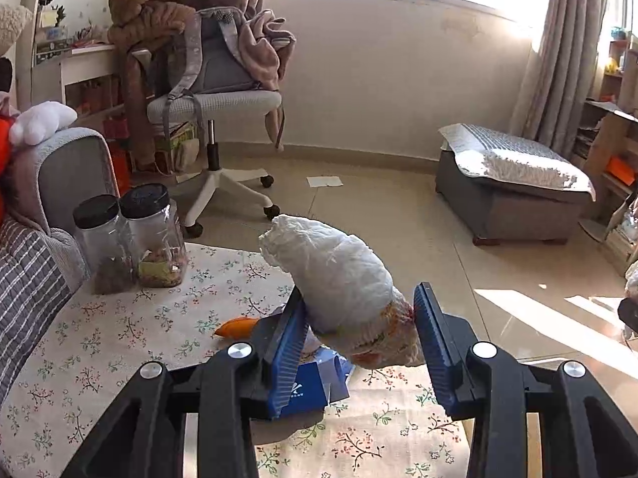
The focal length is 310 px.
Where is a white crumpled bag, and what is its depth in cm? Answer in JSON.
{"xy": [334, 276], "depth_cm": 10.3}
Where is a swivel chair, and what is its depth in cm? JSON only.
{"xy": [214, 106], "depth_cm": 84.6}
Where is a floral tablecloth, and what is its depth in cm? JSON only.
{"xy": [119, 336], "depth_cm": 33.8}
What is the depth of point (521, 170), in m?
1.043
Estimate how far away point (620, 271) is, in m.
1.067
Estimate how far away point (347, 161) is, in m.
1.839
